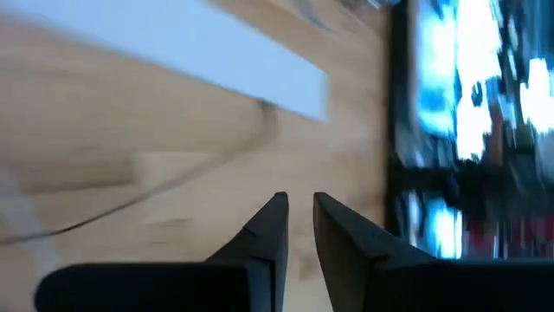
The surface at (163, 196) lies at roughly 17.4 cm from the camera.
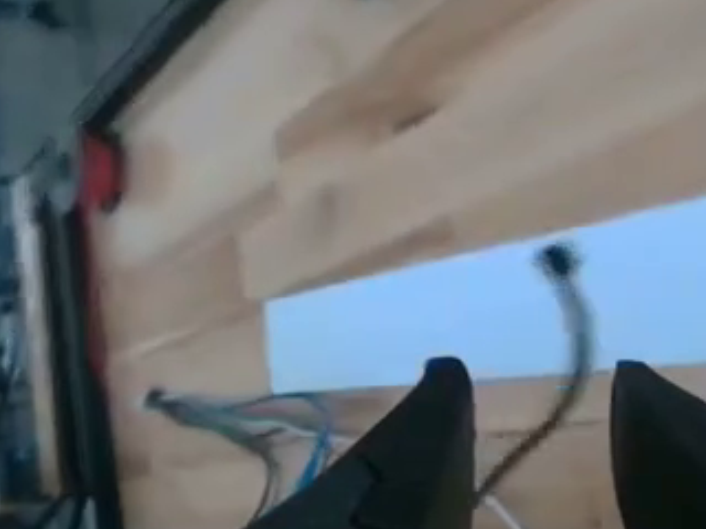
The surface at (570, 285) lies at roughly 25.3 cm from the camera.
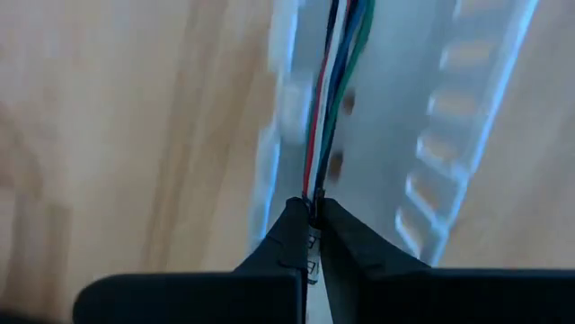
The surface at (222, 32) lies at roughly 10.7 cm from the camera.
